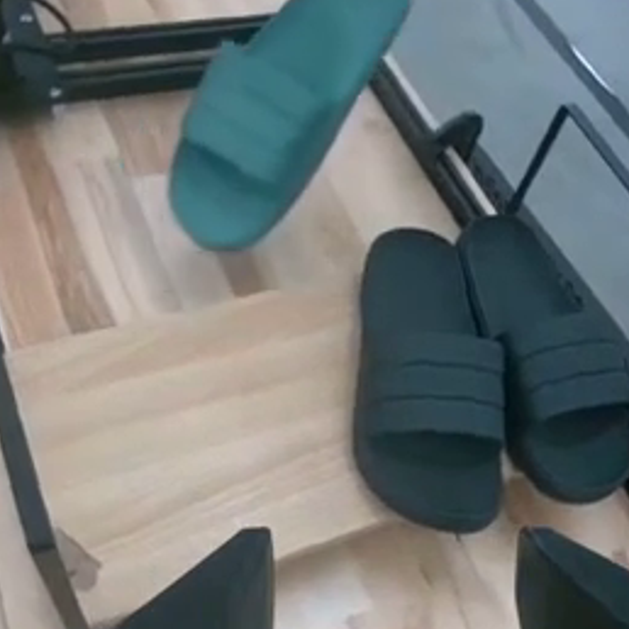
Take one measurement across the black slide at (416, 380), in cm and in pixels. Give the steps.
Actual size ~ 9.4 cm
Edge pixels: (359, 380), (503, 380)
Apparent size = 503 - 359 = 144 px
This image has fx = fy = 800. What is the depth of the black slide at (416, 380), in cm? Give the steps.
Distance = focal length * actual size / apparent size = 800 * 9.4 / 144 = 52.2 cm
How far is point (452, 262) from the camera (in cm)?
59.6
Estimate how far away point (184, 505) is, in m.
0.493
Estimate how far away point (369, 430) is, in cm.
50.2
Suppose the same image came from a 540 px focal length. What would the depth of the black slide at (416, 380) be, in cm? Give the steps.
Distance = focal length * actual size / apparent size = 540 * 9.4 / 144 = 35.2 cm
